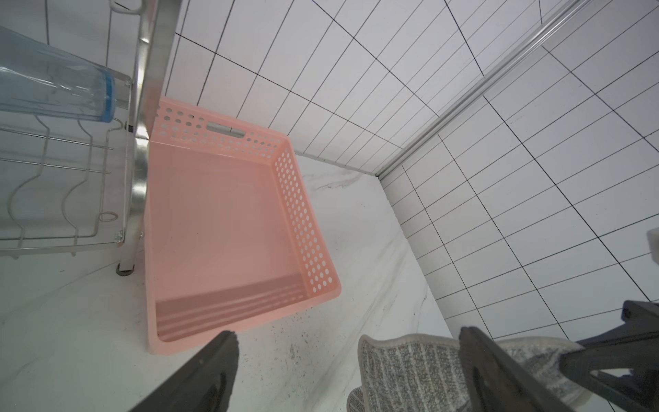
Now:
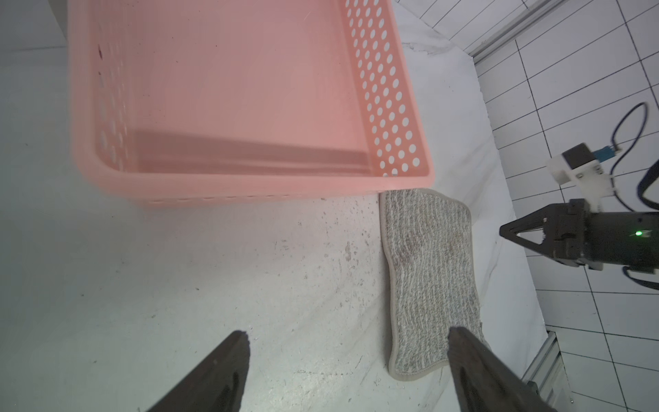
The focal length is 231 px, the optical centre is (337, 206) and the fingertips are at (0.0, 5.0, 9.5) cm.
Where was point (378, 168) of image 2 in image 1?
[309, 284]
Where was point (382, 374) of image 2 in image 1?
out of view
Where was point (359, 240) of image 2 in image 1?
[300, 340]
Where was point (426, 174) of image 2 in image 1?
[337, 287]
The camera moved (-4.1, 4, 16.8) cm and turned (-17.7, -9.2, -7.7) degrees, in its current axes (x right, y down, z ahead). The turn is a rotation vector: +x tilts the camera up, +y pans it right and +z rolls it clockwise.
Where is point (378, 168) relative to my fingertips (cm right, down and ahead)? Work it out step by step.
In image 1: (309, 284)
Lens distortion: small, but non-square pixels can throw off triangulation
Estimated depth: about 29.5 cm
Right of the camera: about 5.3 cm
Down from the camera: about -4.5 cm
From the fingertips = (right, down, depth) - fingertips = (5.3, -4.5, 29.5) - (0.0, 5.0, 9.5) = (5.3, -9.5, 20.0) cm
Is that point where the fingertips would close? no
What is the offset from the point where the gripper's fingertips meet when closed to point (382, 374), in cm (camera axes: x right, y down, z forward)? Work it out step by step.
In image 1: out of view, so can't triangulate
Estimated depth: about 25.2 cm
Right of the camera: about 4.9 cm
Down from the camera: about 17.2 cm
From the fingertips = (right, down, depth) - fingertips = (4.9, 17.2, 25.2) - (0.0, 5.0, 9.5) = (4.9, 12.2, 15.7) cm
Is that point where the fingertips would close? no
